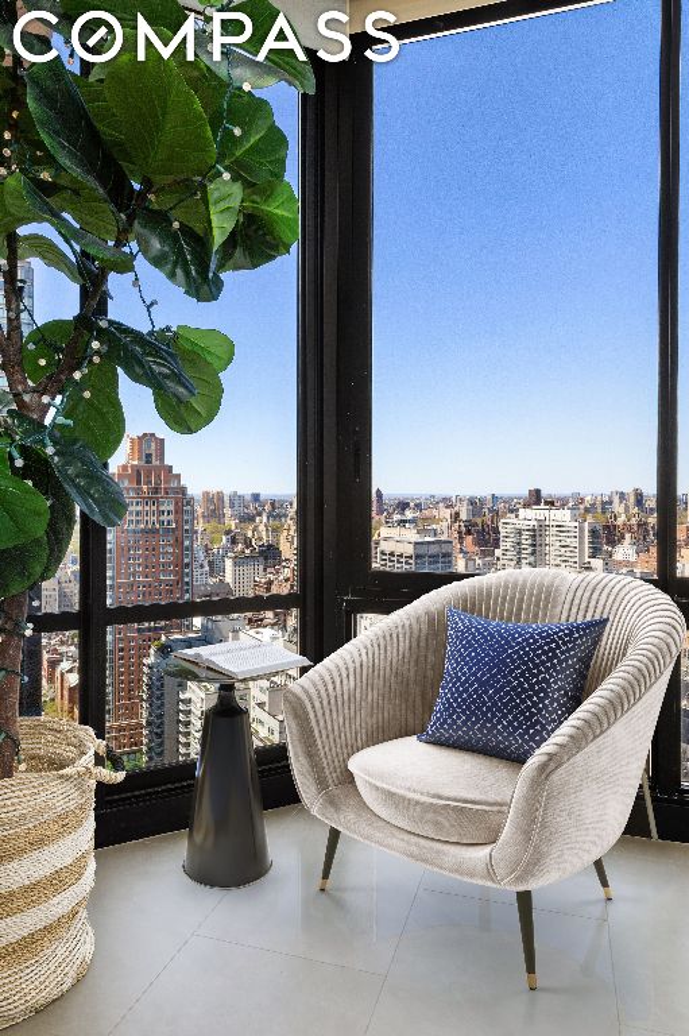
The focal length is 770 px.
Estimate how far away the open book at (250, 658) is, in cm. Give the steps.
Edge pixels: (175, 653), (309, 661)
Actual size ≈ 38.5 cm
Size in pixels = √((309 - 175)² + (661 - 653)²) = 134 px
Depth = focal length × actual size / size in pixels = 770 × 38.5 / 134 = 221.2 cm
